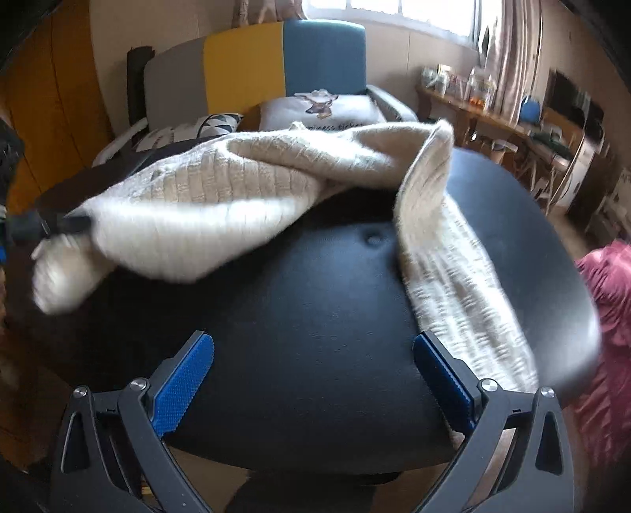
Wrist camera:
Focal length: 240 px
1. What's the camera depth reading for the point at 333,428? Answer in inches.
5.0
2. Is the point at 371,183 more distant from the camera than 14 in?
Nope.
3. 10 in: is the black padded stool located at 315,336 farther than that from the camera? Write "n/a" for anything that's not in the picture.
Nope.
